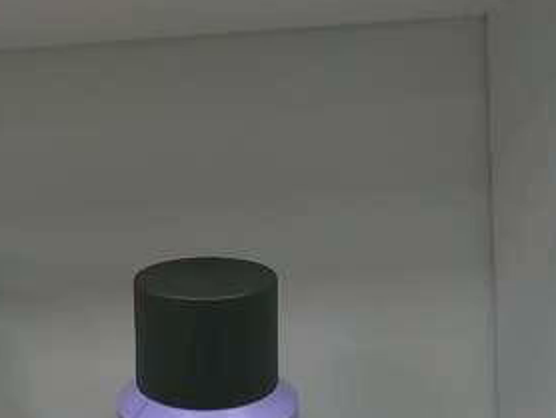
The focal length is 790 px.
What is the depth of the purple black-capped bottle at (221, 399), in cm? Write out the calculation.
Actual size ≈ 4.5 cm
Opposite edges: (121, 399), (297, 399)
Apparent size = 297 − 121 = 176 px
Distance = focal length × actual size / apparent size = 790 × 4.5 / 176 = 20.2 cm
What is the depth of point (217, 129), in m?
0.254
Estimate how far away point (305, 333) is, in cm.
26.0
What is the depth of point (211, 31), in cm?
24.2
